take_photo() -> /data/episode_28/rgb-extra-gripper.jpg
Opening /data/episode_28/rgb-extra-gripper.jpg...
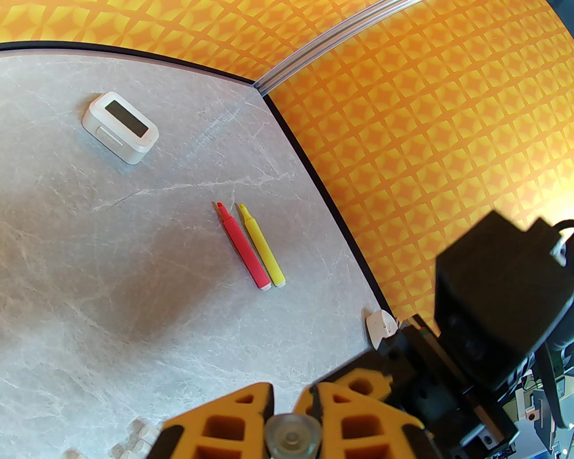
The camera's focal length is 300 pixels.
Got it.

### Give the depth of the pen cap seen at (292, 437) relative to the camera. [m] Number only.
0.064

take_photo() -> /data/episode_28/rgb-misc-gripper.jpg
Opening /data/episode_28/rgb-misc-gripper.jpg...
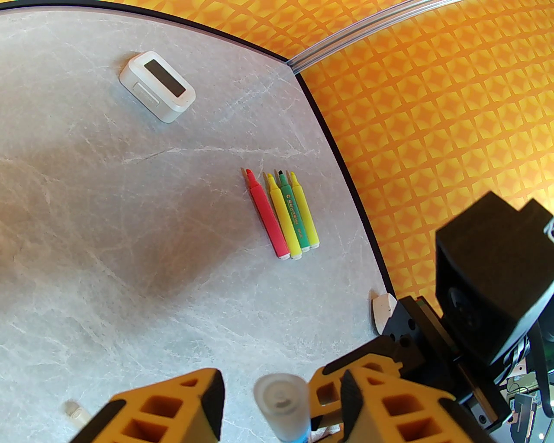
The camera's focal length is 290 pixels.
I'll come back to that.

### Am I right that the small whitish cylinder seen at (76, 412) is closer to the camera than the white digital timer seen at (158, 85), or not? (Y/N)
Y

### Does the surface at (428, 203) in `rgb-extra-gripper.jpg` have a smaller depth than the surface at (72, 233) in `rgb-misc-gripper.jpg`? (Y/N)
N

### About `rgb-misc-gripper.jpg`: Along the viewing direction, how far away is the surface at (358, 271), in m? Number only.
0.565

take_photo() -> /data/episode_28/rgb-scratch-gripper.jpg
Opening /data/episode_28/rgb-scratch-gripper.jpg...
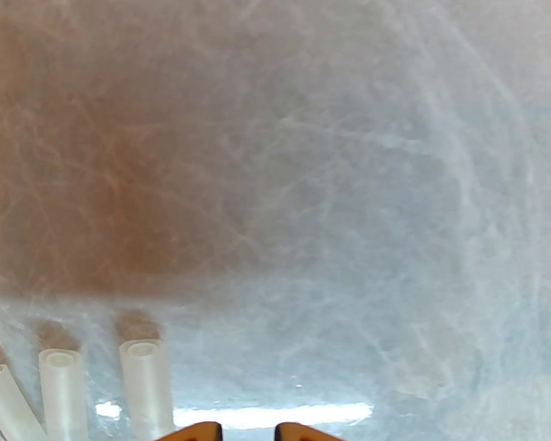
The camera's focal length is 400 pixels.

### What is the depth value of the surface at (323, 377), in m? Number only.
0.147

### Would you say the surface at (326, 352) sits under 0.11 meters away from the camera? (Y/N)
N

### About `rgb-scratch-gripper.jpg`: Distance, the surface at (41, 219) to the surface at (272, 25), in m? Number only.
0.099

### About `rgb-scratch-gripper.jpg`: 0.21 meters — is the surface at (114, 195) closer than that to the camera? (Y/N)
Y

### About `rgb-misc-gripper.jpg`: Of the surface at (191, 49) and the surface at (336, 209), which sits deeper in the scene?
surface at (336, 209)

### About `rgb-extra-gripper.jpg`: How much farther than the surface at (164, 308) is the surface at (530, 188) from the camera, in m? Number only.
0.285

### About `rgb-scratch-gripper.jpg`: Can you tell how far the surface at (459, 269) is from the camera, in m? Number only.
0.162

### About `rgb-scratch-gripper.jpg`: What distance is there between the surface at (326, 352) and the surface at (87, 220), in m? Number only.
0.097

